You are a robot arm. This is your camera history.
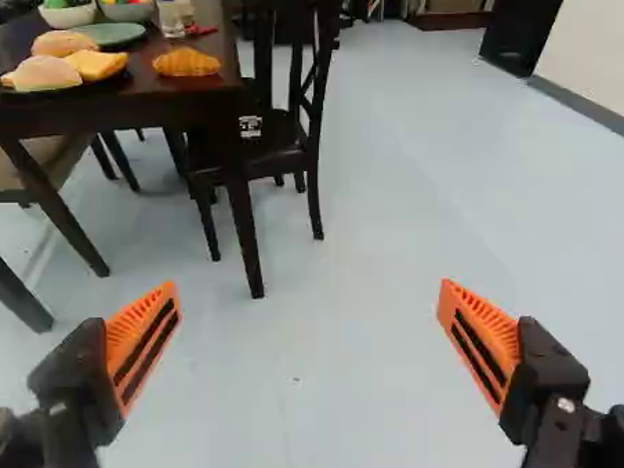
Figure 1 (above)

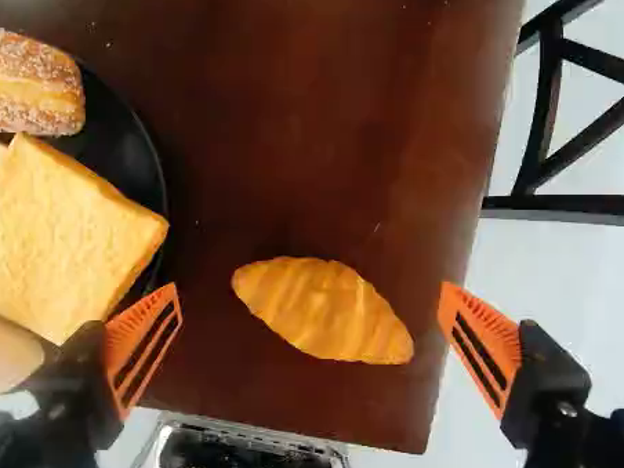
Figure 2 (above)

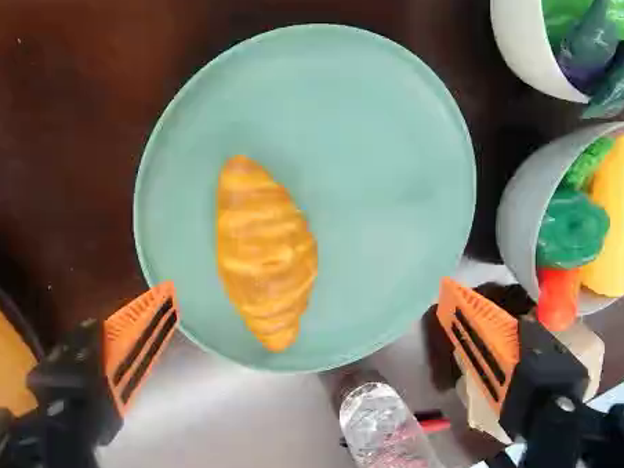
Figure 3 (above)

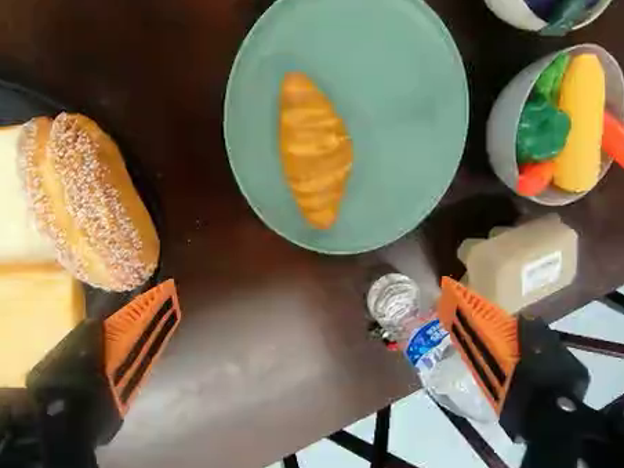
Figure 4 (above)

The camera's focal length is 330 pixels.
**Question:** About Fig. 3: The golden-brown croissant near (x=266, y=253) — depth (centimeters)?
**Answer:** 20.2 centimetres

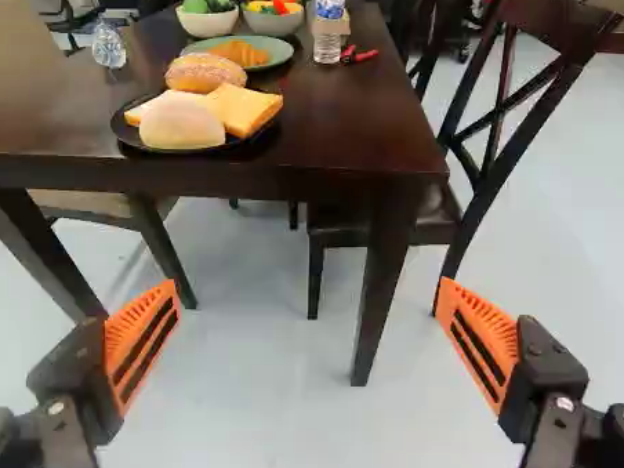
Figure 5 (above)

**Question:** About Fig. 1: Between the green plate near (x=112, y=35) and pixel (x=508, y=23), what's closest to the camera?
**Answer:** the green plate near (x=112, y=35)

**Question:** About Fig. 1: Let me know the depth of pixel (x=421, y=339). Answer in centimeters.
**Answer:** 102.7 centimetres

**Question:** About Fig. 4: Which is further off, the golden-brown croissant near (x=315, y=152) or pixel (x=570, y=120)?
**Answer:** pixel (x=570, y=120)

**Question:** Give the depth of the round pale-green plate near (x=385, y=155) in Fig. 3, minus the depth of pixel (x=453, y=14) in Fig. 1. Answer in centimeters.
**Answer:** -406.8 centimetres

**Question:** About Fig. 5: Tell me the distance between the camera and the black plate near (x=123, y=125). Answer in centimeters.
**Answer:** 47.2 centimetres

